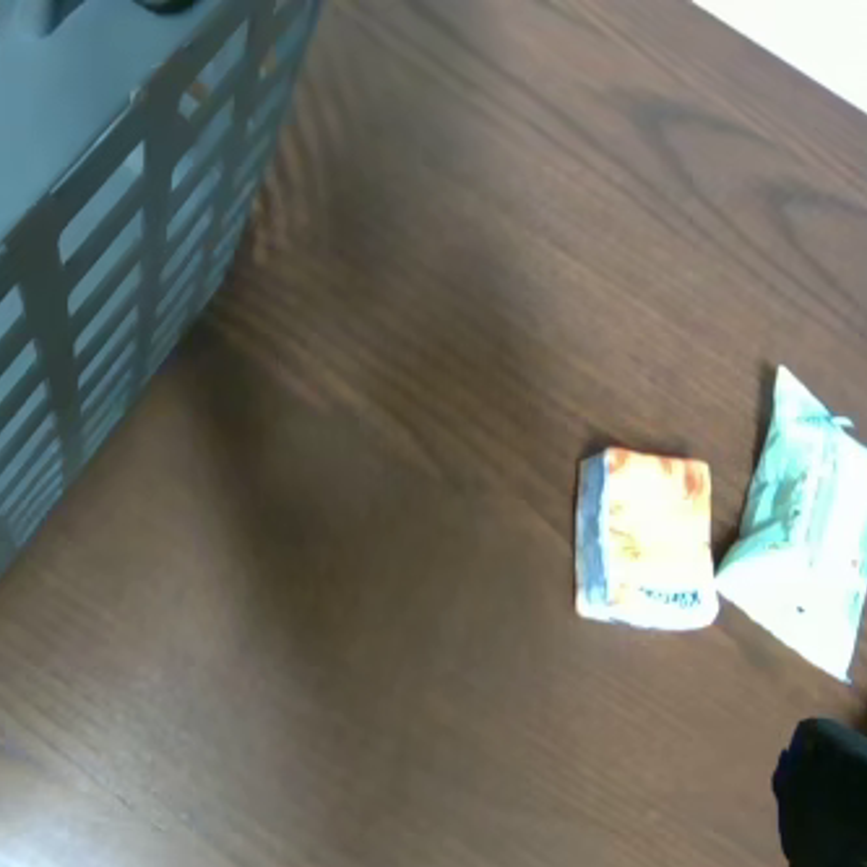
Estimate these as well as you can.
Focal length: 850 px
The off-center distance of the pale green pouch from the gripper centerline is 18.6 centimetres right.
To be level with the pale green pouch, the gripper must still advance 23.7 centimetres.
